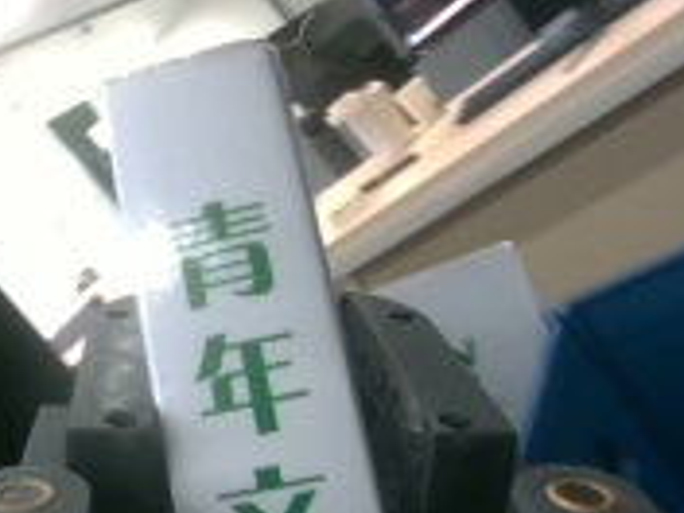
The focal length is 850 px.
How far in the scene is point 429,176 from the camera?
57.18 inches

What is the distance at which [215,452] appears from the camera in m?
0.080

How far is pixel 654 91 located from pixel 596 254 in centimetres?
26.7

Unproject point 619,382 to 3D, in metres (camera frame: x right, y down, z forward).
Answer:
(0.064, 0.030, 0.214)

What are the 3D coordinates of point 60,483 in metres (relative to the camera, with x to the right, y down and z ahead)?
(-0.025, 0.020, 0.071)

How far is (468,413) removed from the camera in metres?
0.082

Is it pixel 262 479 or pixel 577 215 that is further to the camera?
pixel 577 215

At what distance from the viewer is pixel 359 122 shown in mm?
1722

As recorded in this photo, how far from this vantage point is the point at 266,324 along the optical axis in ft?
0.273

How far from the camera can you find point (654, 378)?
0.694 ft

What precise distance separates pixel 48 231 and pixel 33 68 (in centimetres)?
100.9

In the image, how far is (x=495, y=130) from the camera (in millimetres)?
1415

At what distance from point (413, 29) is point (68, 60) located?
367.2 centimetres

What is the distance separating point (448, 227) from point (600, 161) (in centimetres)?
24.6

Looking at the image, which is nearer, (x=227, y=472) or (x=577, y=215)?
(x=227, y=472)

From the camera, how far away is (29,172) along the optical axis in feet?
14.513

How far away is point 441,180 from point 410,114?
45.5 cm

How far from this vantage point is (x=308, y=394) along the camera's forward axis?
0.082m

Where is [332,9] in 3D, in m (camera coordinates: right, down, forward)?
(-0.089, -1.543, 5.479)

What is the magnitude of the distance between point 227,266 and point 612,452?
0.462ft
